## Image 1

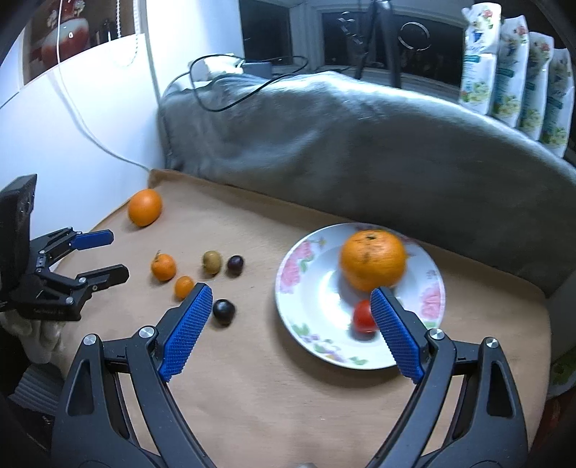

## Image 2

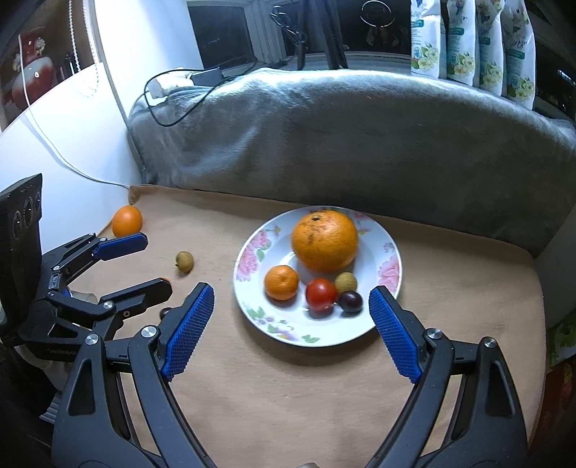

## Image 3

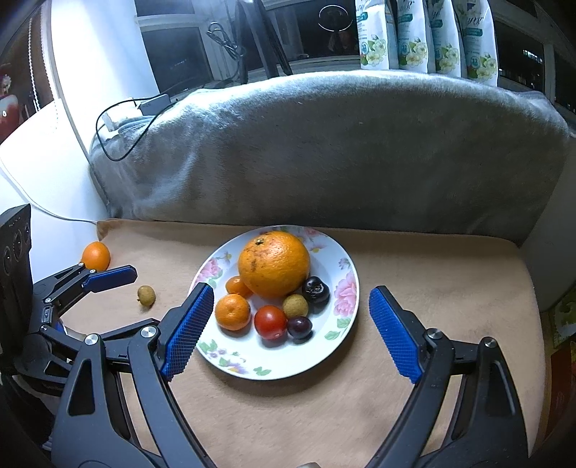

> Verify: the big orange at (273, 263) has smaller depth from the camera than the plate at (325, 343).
No.
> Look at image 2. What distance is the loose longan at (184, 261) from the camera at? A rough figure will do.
28 cm.
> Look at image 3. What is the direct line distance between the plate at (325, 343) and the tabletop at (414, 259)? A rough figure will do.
13 cm.
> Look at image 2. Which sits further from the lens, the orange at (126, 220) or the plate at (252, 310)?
The orange.
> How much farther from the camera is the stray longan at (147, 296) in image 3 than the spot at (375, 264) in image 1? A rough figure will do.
5 cm.
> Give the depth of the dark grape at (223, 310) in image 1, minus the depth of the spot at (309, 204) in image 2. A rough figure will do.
-9 cm.
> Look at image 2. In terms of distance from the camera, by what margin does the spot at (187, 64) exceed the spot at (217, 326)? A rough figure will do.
25 cm.
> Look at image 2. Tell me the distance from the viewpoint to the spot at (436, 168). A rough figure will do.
19 cm.
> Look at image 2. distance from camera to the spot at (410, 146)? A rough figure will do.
19 cm.
